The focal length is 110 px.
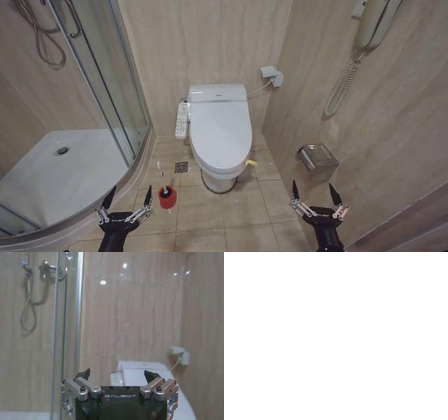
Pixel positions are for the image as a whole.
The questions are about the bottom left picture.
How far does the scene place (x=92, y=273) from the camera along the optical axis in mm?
1101

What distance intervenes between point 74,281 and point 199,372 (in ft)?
4.051

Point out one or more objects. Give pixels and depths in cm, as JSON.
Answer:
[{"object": "lid", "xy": [185, 406], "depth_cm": 65.5}]

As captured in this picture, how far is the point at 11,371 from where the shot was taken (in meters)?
0.994

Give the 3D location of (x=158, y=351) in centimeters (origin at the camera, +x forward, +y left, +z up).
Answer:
(114.1, -47.5, -10.1)

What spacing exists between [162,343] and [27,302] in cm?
132.7

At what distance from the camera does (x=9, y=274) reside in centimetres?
103.4

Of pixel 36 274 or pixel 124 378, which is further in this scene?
pixel 36 274

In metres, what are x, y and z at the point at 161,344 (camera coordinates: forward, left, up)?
(1.147, -0.510, -0.051)

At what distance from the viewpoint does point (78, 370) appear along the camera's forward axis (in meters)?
1.031

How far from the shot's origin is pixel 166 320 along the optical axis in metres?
1.159

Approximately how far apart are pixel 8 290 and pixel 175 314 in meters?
1.615

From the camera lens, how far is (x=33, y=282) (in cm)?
104.2

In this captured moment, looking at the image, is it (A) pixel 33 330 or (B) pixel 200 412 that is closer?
(B) pixel 200 412

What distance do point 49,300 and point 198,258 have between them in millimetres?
1385

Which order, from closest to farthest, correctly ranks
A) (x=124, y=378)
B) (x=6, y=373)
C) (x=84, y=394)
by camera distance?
(x=84, y=394) → (x=124, y=378) → (x=6, y=373)

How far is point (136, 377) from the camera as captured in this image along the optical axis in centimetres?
77.1

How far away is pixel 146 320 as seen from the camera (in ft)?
3.729
